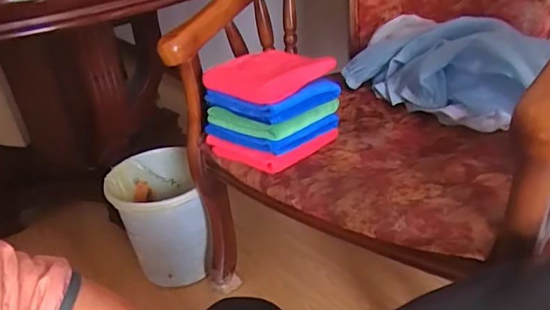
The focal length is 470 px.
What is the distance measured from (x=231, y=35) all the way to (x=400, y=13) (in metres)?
0.346

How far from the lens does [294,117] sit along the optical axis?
73.5 centimetres

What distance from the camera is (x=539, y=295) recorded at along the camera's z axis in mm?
516

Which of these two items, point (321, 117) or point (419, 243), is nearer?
point (419, 243)

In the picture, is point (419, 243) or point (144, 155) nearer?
point (419, 243)

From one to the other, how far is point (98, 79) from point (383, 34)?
869mm

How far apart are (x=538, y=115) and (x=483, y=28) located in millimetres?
438

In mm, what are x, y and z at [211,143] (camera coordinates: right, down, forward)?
(-114, -20, 834)

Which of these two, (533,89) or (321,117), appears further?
(321,117)

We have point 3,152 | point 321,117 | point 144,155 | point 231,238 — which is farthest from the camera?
point 3,152

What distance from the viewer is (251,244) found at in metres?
1.406

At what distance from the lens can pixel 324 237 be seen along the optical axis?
1.273 m

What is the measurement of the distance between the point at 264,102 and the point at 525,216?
15.13 inches

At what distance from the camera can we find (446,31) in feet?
2.734

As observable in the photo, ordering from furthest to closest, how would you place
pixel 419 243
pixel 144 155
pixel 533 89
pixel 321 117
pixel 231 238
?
pixel 144 155 → pixel 231 238 → pixel 321 117 → pixel 419 243 → pixel 533 89

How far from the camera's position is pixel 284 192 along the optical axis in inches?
28.70

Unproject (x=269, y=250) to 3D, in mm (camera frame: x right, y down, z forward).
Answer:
(-18, 283, 1377)

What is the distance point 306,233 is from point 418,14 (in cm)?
65.4

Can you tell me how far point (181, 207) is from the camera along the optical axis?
1031 millimetres

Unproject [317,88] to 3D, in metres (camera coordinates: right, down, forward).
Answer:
(0.069, -0.108, 0.765)

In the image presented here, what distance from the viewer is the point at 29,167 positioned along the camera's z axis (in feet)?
4.916

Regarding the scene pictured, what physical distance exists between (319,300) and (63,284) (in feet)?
2.949

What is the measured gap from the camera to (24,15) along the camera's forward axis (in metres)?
0.763
